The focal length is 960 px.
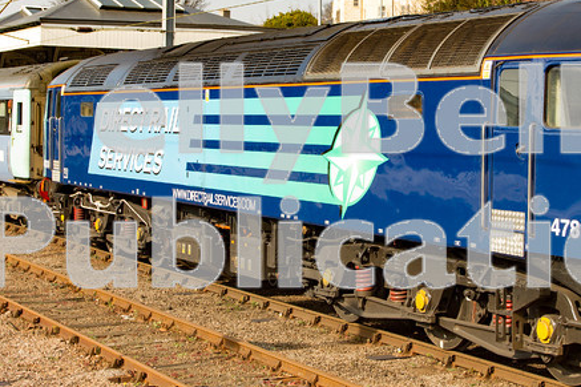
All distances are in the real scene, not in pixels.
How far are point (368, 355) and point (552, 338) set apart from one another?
8.60 ft

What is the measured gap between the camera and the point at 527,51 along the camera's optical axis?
8661 millimetres

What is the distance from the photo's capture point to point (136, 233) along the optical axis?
16.5 metres

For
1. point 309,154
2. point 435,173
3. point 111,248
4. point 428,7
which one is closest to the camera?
point 435,173

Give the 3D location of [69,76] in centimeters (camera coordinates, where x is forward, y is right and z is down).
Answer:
(1896, -428, -229)

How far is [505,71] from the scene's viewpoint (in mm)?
8884

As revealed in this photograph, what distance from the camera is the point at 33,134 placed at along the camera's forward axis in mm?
20822

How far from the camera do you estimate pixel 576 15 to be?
862cm

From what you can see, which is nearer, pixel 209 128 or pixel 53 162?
pixel 209 128

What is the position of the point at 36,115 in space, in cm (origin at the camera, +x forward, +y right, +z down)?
(2080, -538, -168)

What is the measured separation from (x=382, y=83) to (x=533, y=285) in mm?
2966

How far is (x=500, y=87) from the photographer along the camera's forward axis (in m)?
8.92

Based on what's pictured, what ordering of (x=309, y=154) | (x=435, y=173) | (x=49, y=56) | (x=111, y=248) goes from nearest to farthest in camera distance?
1. (x=435, y=173)
2. (x=309, y=154)
3. (x=111, y=248)
4. (x=49, y=56)

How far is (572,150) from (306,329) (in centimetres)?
514

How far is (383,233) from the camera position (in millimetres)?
10512

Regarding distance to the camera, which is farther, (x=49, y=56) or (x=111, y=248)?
(x=49, y=56)

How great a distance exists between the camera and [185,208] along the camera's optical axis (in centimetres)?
1520

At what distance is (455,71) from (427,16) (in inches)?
68.3

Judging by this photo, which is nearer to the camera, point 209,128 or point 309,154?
point 309,154

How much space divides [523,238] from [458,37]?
2282 mm

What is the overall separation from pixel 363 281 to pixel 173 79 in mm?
5226

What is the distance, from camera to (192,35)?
30866mm

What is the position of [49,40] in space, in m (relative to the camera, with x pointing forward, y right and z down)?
(27.11, -6.68, -4.27)
